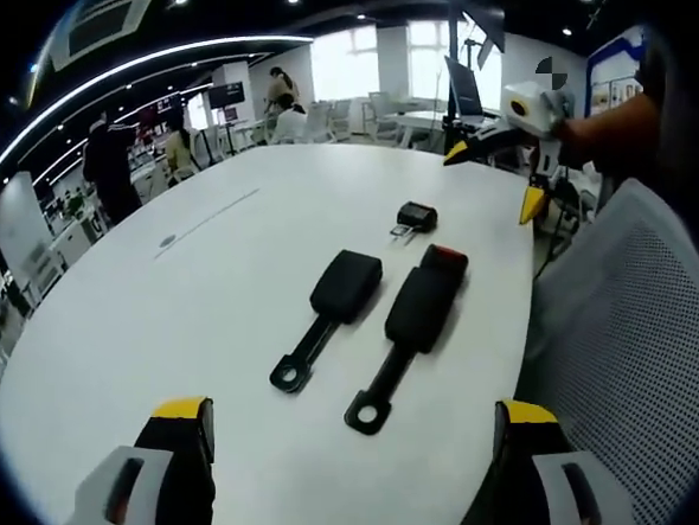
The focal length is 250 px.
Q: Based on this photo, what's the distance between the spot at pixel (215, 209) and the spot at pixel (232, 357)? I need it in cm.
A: 38.3
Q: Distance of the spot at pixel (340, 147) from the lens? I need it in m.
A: 0.766
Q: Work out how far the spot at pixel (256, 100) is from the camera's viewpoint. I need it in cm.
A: 360.3
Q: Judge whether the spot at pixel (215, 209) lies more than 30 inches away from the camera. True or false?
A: False
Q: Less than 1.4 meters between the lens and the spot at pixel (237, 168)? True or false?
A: True
